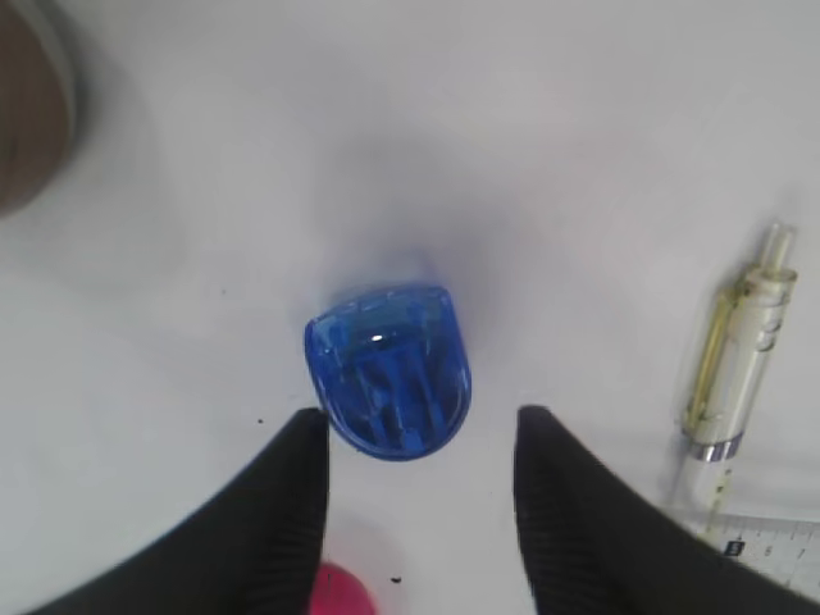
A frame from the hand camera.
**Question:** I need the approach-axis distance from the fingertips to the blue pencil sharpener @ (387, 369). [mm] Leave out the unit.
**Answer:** 28

